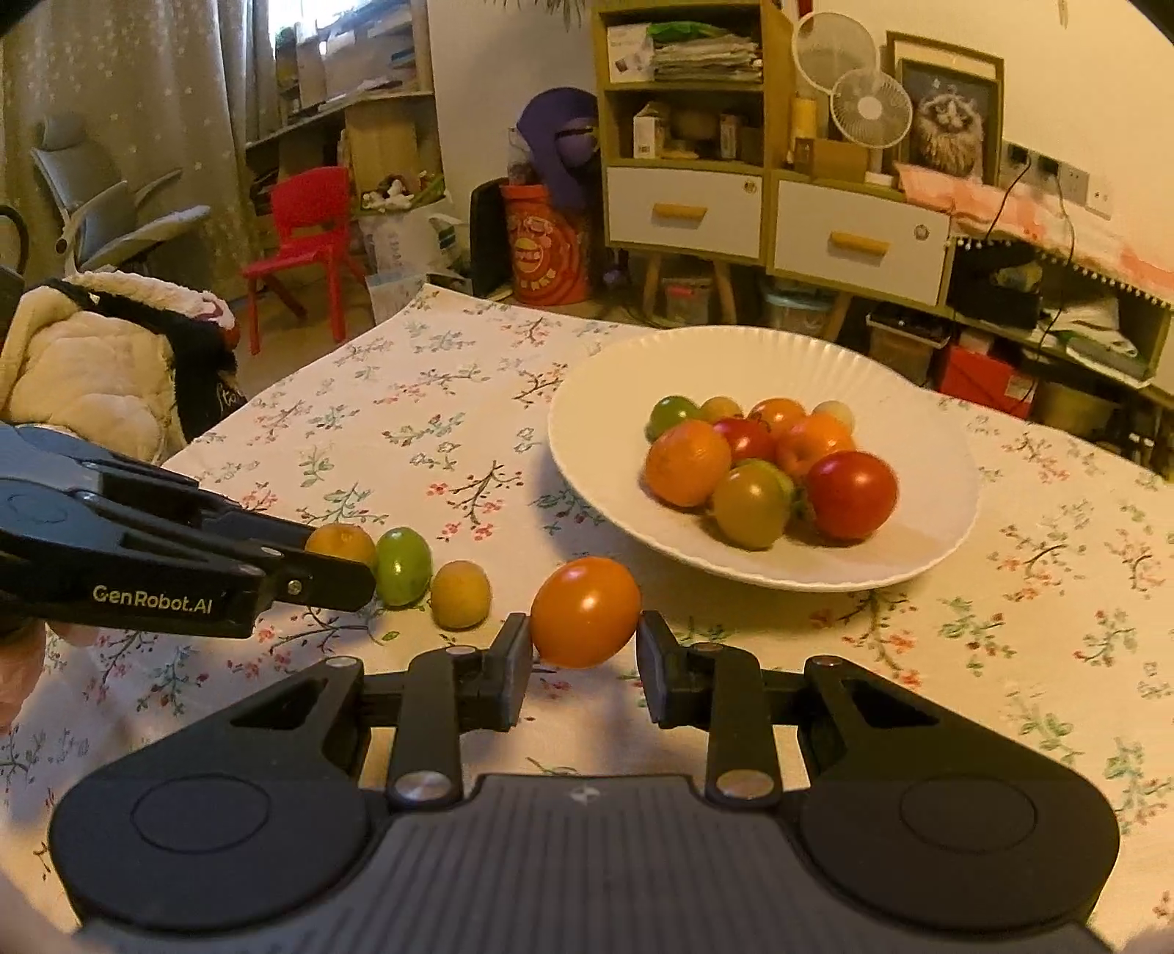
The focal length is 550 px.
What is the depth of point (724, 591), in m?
0.216
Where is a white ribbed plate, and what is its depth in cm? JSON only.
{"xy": [601, 405], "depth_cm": 27.2}
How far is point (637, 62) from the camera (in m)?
0.894
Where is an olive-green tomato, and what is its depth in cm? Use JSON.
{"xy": [405, 558], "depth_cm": 20.8}
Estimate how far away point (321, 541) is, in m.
0.183
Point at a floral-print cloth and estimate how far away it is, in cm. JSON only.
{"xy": [1041, 630], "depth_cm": 17.3}
